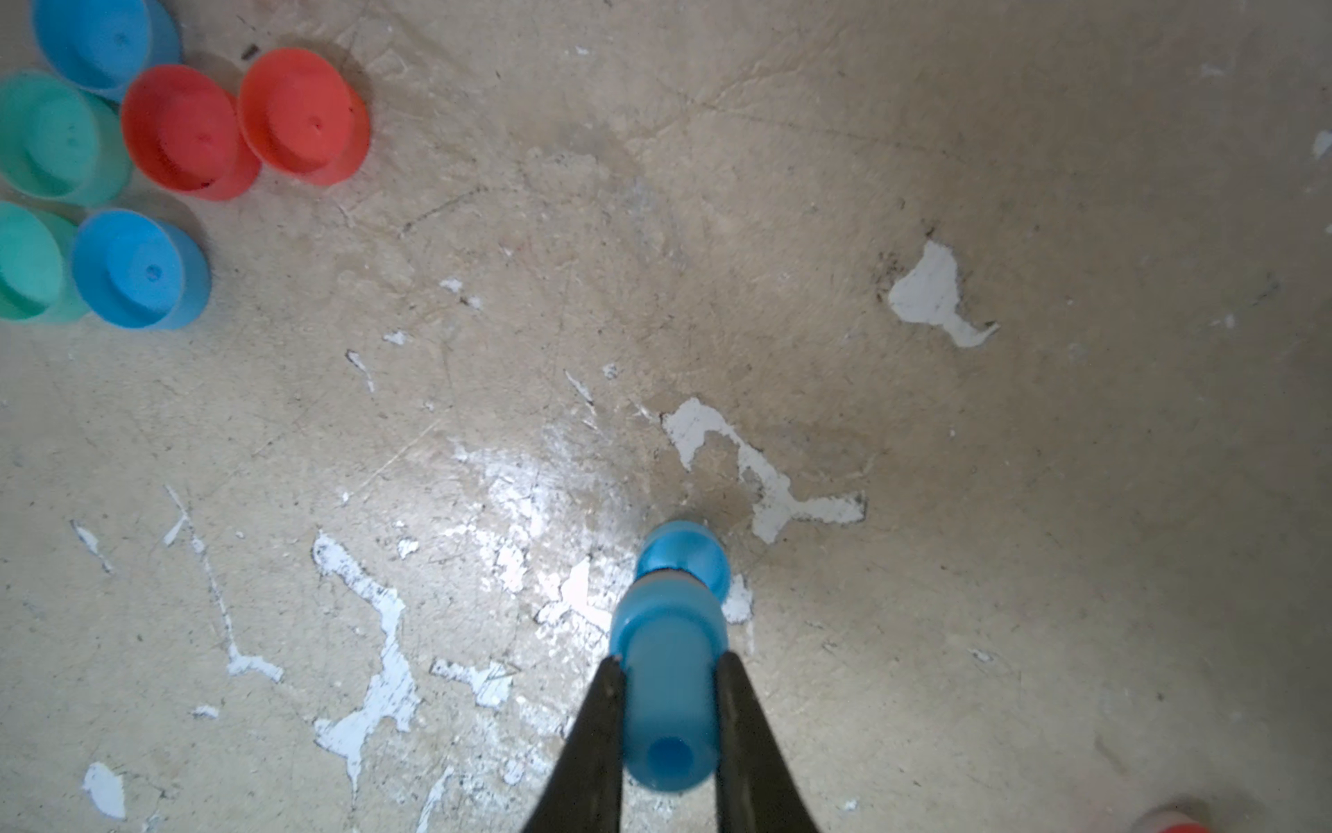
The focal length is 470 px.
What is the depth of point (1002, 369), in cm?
13.0
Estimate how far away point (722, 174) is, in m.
0.12
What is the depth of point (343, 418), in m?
0.13
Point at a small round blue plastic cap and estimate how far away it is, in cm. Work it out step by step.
Position in the image: (682, 545)
Edge pixels: (643, 543), (729, 569)
Size in the image = √((729 - 643)² + (569 - 543)²) = 90 px
Physical size ≈ 2.4 cm
Depth = focal length × physical size / size in the image = 470 × 2.4 / 90 = 12.5 cm
